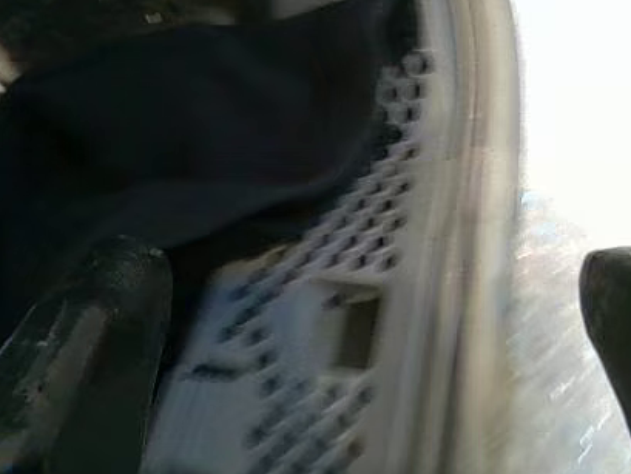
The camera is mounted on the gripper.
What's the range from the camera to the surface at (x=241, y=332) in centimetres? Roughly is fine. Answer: 16 cm
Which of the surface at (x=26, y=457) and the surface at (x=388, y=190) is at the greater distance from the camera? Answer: The surface at (x=388, y=190)
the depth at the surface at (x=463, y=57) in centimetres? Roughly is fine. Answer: 19 cm
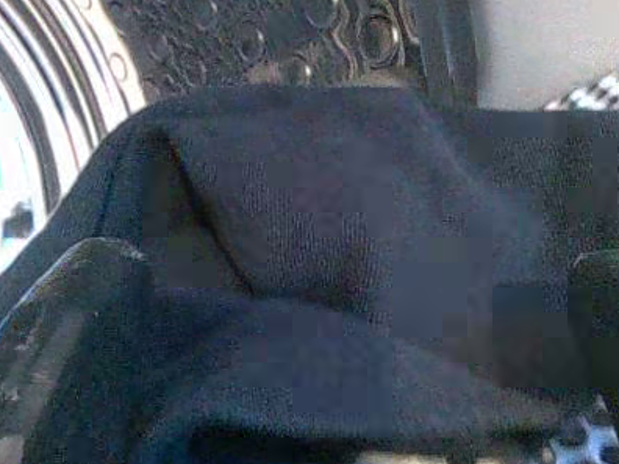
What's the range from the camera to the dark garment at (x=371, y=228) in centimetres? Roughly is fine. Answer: 11 cm
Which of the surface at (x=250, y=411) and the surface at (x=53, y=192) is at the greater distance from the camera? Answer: The surface at (x=53, y=192)
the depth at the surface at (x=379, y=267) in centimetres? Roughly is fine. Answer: 11 cm
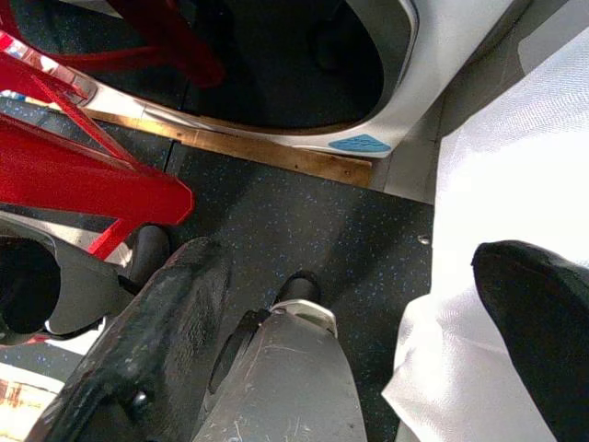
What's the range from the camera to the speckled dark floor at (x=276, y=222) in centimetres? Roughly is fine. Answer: 64 cm
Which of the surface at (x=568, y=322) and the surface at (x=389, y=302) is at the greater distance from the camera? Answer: The surface at (x=389, y=302)
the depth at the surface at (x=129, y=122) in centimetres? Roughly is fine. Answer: 76 cm
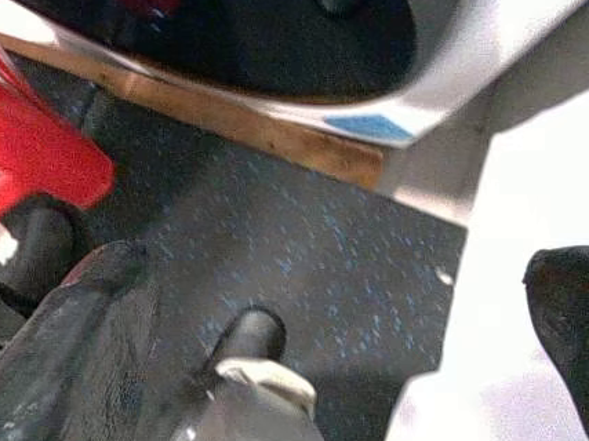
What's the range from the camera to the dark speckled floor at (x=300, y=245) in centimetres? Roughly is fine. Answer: 65 cm
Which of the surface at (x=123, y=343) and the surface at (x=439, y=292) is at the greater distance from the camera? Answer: The surface at (x=439, y=292)
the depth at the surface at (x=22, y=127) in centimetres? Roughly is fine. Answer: 49 cm
